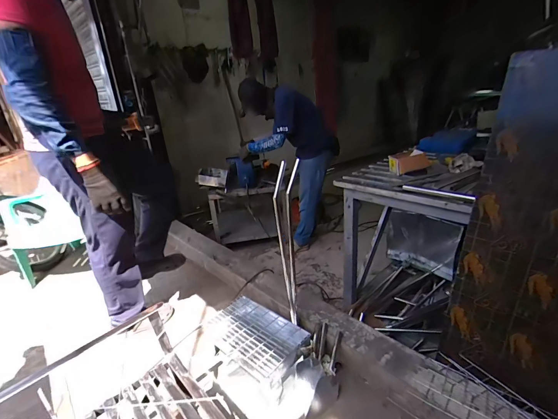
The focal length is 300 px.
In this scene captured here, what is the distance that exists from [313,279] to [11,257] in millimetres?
1999

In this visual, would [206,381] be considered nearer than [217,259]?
Yes

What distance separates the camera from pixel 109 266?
4.127 ft

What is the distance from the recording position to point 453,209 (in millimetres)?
1038

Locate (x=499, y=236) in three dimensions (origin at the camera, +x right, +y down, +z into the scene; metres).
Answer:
(0.678, 0.082, 0.931)

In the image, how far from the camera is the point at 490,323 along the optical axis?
1003 millimetres

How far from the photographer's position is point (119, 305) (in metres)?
1.354

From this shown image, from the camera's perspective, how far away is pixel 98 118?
3.782ft

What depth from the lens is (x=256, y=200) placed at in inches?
93.98

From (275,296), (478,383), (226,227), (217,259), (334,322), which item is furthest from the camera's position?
(226,227)

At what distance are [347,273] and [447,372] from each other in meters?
0.649

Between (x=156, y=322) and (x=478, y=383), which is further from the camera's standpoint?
(x=478, y=383)

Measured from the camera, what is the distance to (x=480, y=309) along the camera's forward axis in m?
1.018

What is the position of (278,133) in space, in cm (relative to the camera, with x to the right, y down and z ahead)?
(-0.6, -51.0, 204.6)

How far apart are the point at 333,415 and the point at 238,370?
39.4 centimetres

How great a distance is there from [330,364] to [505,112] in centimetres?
100.8

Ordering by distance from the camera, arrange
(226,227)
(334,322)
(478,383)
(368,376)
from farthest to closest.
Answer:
(226,227)
(334,322)
(368,376)
(478,383)

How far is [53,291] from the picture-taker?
190.3cm

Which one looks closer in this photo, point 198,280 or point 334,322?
point 334,322

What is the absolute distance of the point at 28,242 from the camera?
2.112m

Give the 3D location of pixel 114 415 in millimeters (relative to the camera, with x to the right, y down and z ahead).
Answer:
(-353, 441, 650)

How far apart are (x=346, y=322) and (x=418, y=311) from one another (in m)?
0.557

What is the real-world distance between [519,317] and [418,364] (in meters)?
0.346
